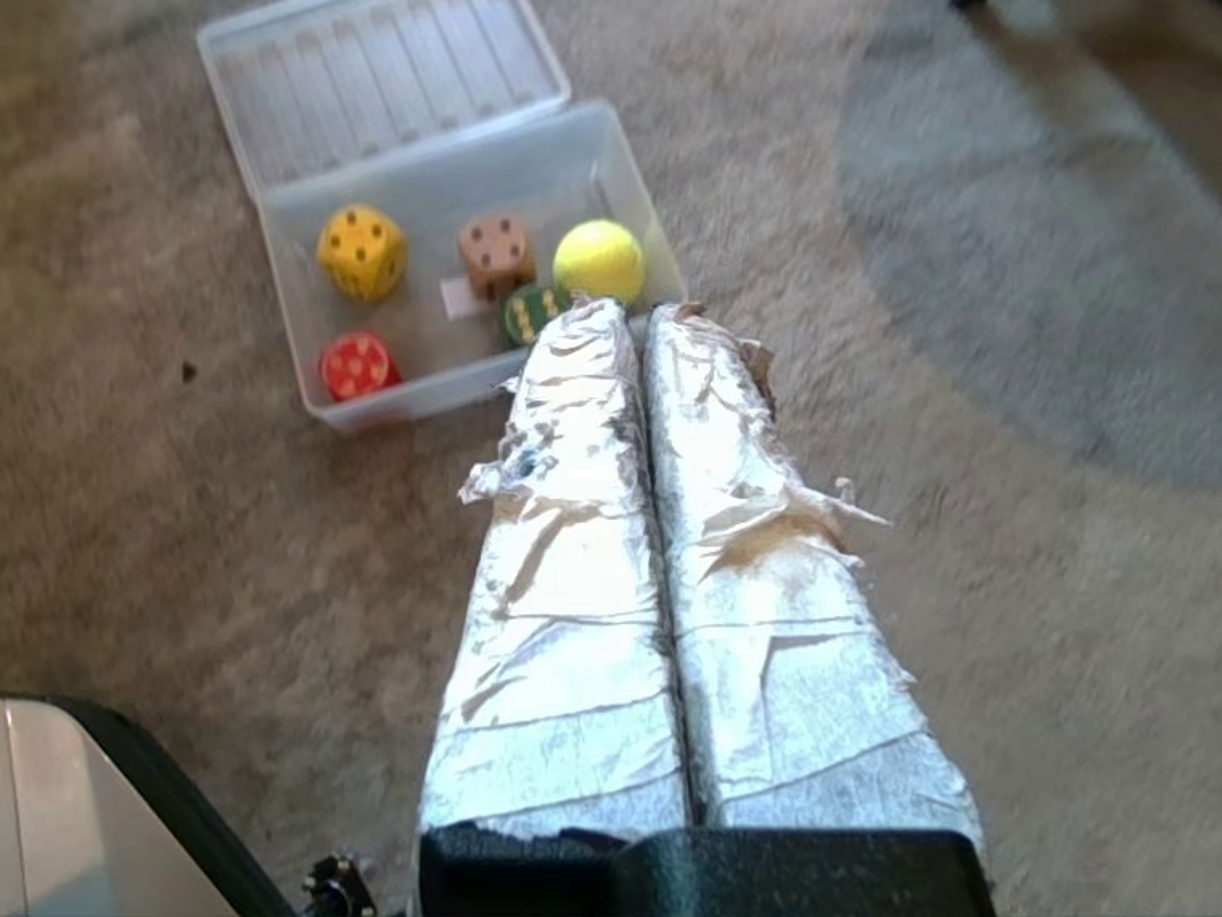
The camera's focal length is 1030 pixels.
If x were measured rightward from the left edge, which of the red die near <360, 372> and the image centre would have the higher x, the object or the centre?
A) the object B) the centre
B) the centre
Scanning the photo from the right edge inward, does the fuzzy yellow-green tennis ball show up earlier than the red die near <360, 372>?
A) yes B) no
A) yes
Poking the yellow die near <360, 251> so it drifts away from the fuzzy yellow-green tennis ball: right or left side, as the camera sees it?
A) right B) left
A) right
Sweeping your eyes across from the right edge, would the yellow die near <360, 251> be seen before or after the midpoint?
A) after B) before
A) after
